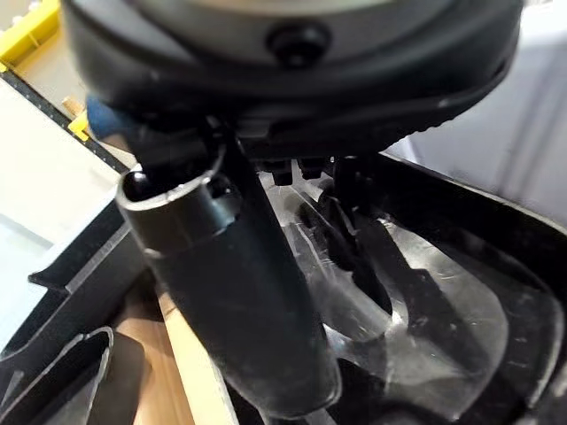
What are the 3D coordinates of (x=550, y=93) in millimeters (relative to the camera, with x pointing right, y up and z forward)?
(93, 44, 89)

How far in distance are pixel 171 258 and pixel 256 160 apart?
0.121ft

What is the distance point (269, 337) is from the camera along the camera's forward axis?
2.45 inches

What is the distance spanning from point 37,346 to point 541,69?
12.99 inches

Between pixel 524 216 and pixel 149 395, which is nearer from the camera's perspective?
pixel 524 216

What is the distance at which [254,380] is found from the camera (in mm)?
68

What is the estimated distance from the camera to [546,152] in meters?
0.101

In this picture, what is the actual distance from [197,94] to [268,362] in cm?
6.2

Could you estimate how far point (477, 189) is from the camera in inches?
4.51

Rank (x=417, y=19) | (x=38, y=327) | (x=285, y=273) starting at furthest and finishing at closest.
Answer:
(x=38, y=327)
(x=285, y=273)
(x=417, y=19)

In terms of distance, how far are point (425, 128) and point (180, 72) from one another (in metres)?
0.054

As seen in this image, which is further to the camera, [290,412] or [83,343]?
[83,343]

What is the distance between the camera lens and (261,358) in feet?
0.213

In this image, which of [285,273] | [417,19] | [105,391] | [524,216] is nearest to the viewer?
[417,19]

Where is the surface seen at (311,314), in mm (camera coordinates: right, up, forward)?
(8, -24, 69)

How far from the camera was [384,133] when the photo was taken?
6.3cm

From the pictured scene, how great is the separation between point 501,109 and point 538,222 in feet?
0.151

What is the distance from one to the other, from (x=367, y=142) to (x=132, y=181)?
5.5 centimetres

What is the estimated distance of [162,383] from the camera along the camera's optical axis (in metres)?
0.163

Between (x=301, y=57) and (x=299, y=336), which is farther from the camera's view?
(x=299, y=336)

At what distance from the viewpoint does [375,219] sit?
16.3 centimetres

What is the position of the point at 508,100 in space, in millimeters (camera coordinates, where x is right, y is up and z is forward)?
(86, 46, 100)

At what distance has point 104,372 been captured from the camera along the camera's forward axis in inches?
5.70
